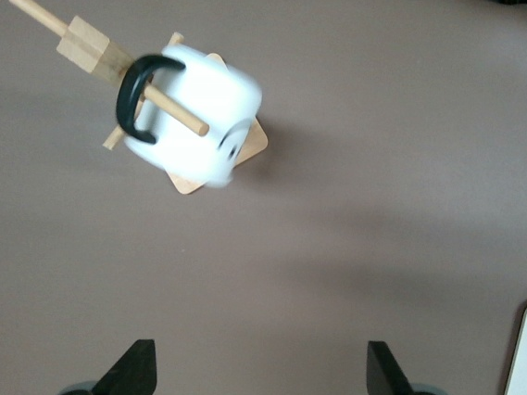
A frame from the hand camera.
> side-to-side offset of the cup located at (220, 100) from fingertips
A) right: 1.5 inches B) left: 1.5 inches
B
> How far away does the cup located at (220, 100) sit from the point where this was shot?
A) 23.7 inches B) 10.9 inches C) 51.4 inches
B
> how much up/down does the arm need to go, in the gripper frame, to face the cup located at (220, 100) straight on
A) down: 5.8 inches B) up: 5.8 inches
B
